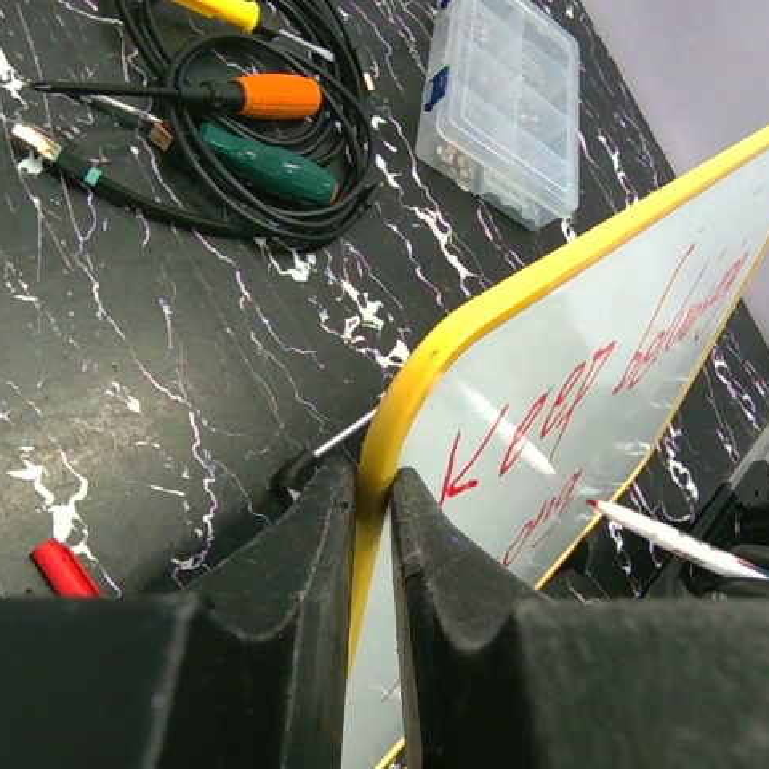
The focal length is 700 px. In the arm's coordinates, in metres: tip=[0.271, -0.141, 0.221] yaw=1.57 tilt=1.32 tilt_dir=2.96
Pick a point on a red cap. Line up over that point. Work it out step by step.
Red cap: at (64, 567)
Going straight down, the gripper lands at: (370, 473)
Offset right in the picture ≈ -0.017 m
Offset up in the picture ≈ 0.000 m
Picture right, in the arm's axes = (cos(yaw), sin(yaw)) = (cos(1.57), sin(1.57)) = (0.001, 1.000)
Picture up, in the arm's axes = (-sin(yaw), cos(yaw)) = (-1.000, 0.001)
Move = offset right × picture right + offset up × picture up = -0.017 × (0.001, 1.000) + 0.000 × (-1.000, 0.001) = (0.000, -0.017) m
New position = tip + move = (0.271, -0.141) + (0.000, -0.017) = (0.271, -0.158) m
Distance to move = √(0.000² + (-0.017)²) = 0.017 m
Lined up before moving (within 0.02 m)? 0.017 < 0.02, so yes
